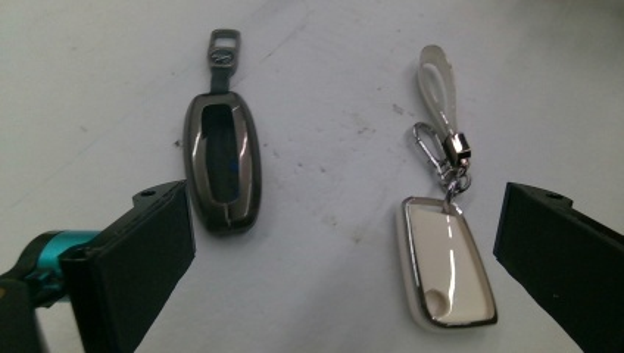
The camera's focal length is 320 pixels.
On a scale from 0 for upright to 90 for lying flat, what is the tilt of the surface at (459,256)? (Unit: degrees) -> Approximately 89°
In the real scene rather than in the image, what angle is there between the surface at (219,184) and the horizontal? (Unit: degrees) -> Approximately 4°
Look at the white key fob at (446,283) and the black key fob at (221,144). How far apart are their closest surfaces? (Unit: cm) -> Approximately 7.5 cm
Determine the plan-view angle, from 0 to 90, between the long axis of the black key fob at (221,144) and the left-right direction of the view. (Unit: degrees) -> Approximately 80°
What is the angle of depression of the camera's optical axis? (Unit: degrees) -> Approximately 62°
